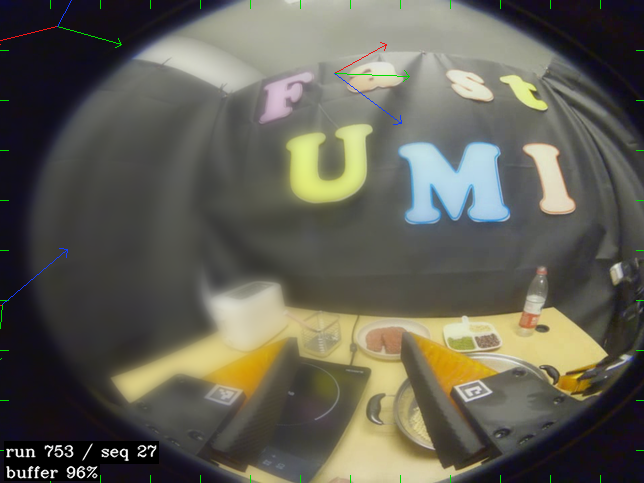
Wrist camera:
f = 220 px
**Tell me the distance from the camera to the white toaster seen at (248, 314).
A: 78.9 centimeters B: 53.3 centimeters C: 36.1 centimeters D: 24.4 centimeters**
B

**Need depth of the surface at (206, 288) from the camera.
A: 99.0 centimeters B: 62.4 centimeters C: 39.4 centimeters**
A

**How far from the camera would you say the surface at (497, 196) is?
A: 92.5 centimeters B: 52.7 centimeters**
B

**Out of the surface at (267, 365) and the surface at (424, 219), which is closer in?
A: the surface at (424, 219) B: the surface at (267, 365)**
B

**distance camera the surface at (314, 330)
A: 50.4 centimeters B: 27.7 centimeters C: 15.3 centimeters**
A

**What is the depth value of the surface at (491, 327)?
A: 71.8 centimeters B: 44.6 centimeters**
B

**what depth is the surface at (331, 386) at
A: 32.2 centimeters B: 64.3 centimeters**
A

